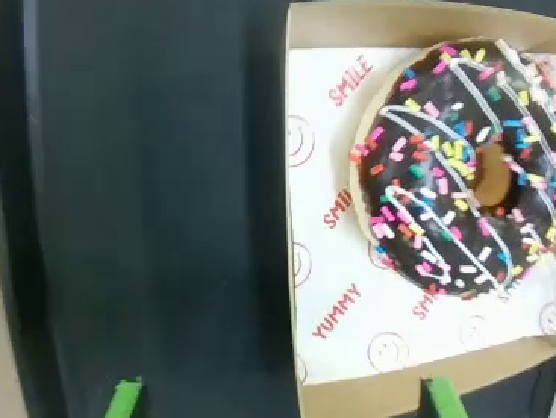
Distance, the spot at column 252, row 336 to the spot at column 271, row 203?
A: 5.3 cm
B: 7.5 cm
A
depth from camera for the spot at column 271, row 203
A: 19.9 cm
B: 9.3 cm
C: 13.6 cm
A
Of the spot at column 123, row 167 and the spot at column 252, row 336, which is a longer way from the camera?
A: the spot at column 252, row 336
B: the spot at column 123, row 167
A
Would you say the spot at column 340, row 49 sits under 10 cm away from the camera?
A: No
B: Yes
A
